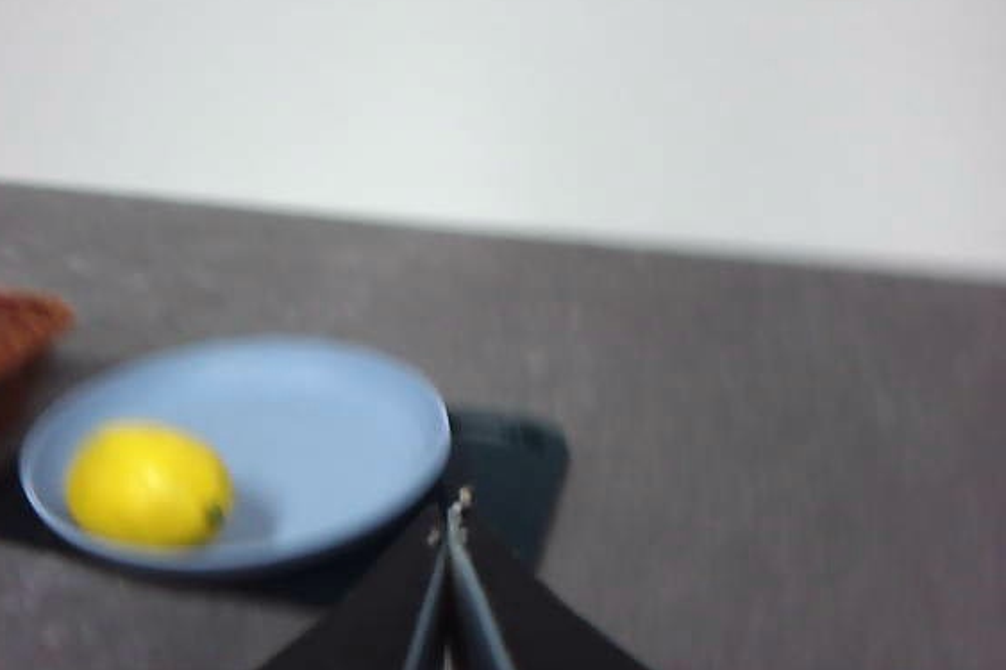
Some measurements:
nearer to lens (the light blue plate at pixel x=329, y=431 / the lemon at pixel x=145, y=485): The lemon
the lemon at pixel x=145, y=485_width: 6.8 cm
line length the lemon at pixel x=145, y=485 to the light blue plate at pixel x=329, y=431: 12.8 cm
